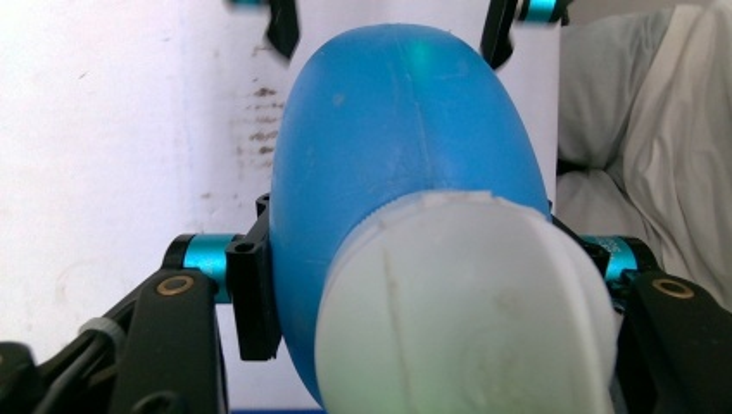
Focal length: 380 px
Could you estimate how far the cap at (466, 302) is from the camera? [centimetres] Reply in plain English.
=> The cap at (466, 302) appears at a camera distance of 6.2 centimeters.
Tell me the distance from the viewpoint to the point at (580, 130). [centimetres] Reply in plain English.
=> The estimated depth of the point at (580, 130) from the camera is 45.0 centimeters.
